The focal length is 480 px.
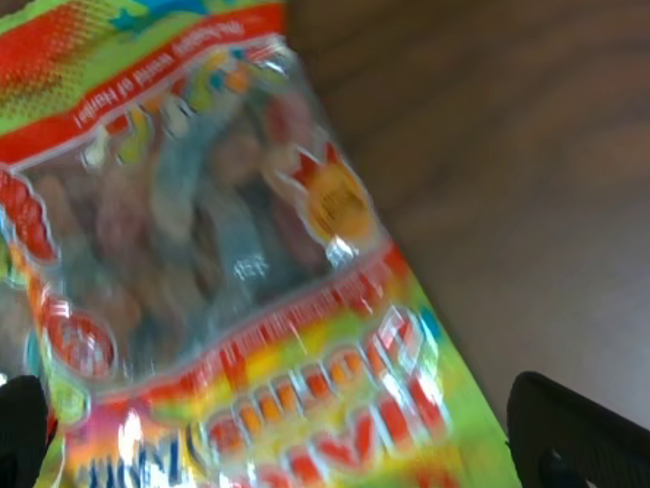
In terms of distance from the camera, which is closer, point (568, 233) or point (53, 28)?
point (53, 28)

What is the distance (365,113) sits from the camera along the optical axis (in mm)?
151

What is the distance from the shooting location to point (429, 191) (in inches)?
6.18

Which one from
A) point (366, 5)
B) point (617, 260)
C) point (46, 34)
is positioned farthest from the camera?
point (617, 260)

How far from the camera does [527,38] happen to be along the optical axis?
16.1 centimetres

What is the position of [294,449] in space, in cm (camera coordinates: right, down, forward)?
(-0.9, 5.9, 13.8)

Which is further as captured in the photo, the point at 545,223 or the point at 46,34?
the point at 545,223

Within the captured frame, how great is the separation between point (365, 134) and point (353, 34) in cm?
3.1

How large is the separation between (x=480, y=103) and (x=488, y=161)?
1.9 centimetres

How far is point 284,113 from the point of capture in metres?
0.141

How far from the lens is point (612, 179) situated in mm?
170

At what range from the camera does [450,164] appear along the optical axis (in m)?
0.158

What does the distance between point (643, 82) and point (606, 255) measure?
0.059 metres

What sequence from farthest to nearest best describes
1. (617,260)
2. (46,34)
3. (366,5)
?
1. (617,260)
2. (366,5)
3. (46,34)

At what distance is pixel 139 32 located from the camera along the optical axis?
0.420 feet

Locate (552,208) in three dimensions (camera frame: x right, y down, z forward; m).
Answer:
(0.075, -0.012, 0.166)

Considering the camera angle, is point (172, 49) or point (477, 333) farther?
point (477, 333)

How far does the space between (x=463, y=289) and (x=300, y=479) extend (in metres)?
0.078

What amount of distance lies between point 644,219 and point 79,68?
0.187 metres

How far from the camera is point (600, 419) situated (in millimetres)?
77

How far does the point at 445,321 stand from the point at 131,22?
13.3 cm

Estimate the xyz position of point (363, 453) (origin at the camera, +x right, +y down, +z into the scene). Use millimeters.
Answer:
(11, 62, 144)

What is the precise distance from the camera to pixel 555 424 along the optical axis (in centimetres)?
8.6
